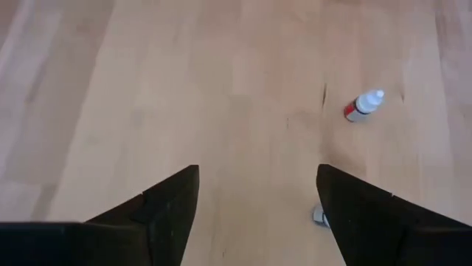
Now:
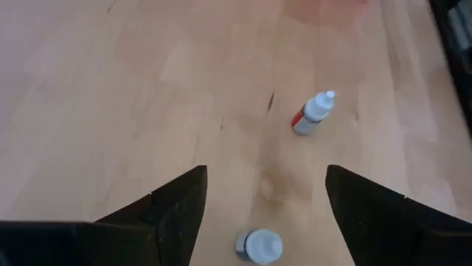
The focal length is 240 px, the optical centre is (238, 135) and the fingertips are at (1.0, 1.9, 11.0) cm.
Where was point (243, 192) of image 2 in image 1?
[311, 176]
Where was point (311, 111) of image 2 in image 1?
[362, 106]
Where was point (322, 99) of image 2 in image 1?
[372, 97]
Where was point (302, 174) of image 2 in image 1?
[356, 155]
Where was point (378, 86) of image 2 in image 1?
[424, 60]
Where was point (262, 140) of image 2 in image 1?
[321, 131]
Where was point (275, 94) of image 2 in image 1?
[327, 87]
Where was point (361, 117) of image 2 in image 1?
[407, 95]
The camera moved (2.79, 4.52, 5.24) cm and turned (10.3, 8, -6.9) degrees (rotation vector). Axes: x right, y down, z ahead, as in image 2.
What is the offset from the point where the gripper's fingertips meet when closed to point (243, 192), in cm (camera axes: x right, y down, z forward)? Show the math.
Match in image 1: (311, 176)
Lens distortion: small
Corrected for the turn = (311, 176) rotated by (-10.3, -8, 6.9) degrees = (270, 227)
Disparity in y = 227 − 192 = 35 px
Pixels from centre = 227 − 135 = 92 px
Depth = (focal length × move down − pixels from centre × move ahead) ÷ disparity = (240 × 4.52 − 92 × 5.24) ÷ 35 = (1084.8 − 482.08) ÷ 35 = 602.72 ÷ 35 = 17.2 cm
Right of the camera = (x − centre x) × depth ÷ focal length = (243 − 238) × 17.2 ÷ 240 = 0.4 cm
Down from the camera = (y − centre y) × depth ÷ focal length = (192 − 135) × 17.2 ÷ 240 = 4.1 cm
From the fingertips = (right, down, depth) − fingertips = (0.4, 4.1, 17.2) − (1.0, 1.9, 11.0) = (-0.6, 2.2, 6.2) cm
Is that point where the fingertips would close? no
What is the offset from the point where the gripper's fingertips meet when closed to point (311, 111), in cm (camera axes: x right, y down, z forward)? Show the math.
Match in image 1: (362, 106)
Lens distortion: small
Corrected for the turn = (362, 106) rotated by (-10.3, -8, 6.9) degrees = (322, 162)
Disparity in y = 162 − 111 = 51 px
Pixels from centre = 162 − 135 = 27 px
Depth = (focal length × move down − pixels from centre × move ahead) ÷ disparity = (240 × 4.52 − 27 × 5.24) ÷ 51 = (1084.8 − 141.48) ÷ 51 = 943.32 ÷ 51 = 18.5 cm
Right of the camera = (x − centre x) × depth ÷ focal length = (311 − 238) × 18.5 ÷ 240 = 5.6 cm
Down from the camera = (y − centre y) × depth ÷ focal length = (111 − 135) × 18.5 ÷ 240 = -1.9 cm
From the fingertips = (right, down, depth) − fingertips = (5.6, -1.9, 18.5) − (1.0, 1.9, 11.0) = (4.6, -3.8, 7.5) cm
Is that point where the fingertips would close? no
